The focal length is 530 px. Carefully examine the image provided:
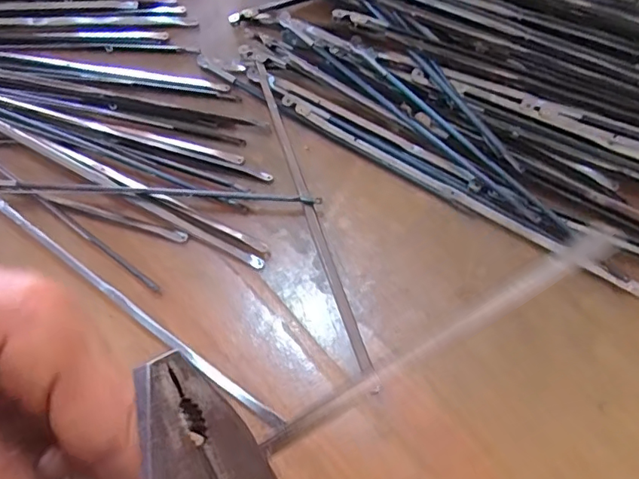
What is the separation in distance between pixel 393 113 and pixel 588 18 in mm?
106

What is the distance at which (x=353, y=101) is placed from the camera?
10.77 inches

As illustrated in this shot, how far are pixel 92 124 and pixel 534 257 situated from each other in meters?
0.23

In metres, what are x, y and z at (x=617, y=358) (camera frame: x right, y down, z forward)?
(0.124, 0.050, 0.219)

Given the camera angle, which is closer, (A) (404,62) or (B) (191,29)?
(A) (404,62)

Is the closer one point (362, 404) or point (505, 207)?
point (362, 404)

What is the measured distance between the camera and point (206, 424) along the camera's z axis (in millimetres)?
99

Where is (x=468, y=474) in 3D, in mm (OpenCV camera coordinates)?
(57, 90, 201)

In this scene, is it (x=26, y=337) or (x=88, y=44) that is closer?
(x=26, y=337)

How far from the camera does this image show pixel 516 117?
0.26 metres

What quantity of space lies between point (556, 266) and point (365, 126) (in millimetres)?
113

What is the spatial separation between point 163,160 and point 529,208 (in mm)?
179

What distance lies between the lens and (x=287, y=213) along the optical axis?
0.25 metres

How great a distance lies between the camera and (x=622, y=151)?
0.826 ft

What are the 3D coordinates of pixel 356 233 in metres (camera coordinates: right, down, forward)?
(0.017, -0.003, 0.248)

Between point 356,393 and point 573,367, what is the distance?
0.296 ft

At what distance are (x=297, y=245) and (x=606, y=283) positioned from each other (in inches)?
5.46

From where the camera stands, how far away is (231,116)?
27.8 cm

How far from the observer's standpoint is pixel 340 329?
0.753 feet

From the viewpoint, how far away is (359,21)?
0.855ft

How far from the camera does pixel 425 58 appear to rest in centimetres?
26.4

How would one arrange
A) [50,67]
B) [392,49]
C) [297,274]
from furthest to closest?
[50,67]
[392,49]
[297,274]

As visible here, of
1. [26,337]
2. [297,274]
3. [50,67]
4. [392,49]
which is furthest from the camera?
[50,67]
